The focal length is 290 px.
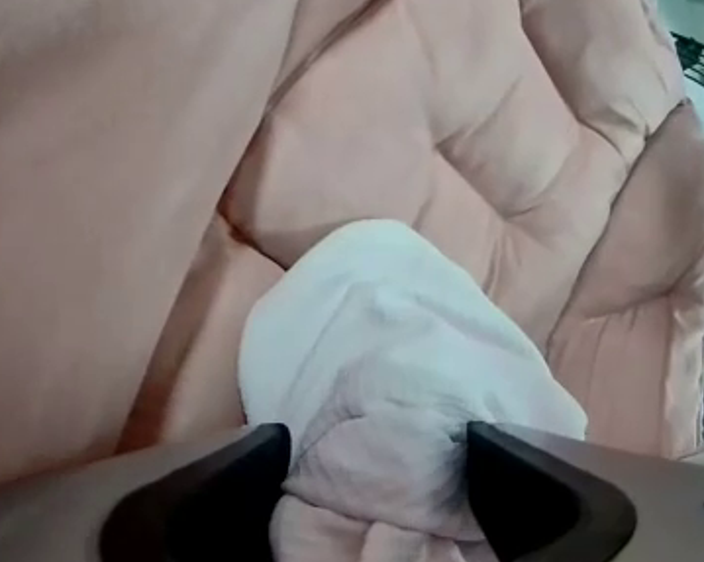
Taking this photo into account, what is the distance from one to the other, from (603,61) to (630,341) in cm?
29.1

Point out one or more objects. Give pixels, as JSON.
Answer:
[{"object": "cloth", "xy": [379, 353]}]

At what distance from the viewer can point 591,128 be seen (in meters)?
0.23

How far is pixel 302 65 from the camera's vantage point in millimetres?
138

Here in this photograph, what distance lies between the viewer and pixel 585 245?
26.7 cm

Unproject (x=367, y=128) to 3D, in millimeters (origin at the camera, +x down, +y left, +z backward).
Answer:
(-91, -8, -164)

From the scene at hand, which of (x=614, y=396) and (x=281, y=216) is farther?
(x=614, y=396)

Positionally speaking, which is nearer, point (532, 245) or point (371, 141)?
point (371, 141)

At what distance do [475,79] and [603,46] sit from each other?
148 mm

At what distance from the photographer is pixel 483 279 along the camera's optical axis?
25.3 centimetres

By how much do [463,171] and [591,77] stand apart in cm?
16.6

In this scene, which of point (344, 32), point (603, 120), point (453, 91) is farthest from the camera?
point (603, 120)

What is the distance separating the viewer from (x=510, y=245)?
25.9 cm

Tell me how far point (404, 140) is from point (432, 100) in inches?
1.42

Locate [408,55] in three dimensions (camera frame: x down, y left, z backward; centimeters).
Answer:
(-14.1, -3.3, -15.6)

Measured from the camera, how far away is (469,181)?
0.24 metres

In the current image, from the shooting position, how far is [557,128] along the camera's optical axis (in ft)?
0.75

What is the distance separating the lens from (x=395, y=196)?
191 millimetres
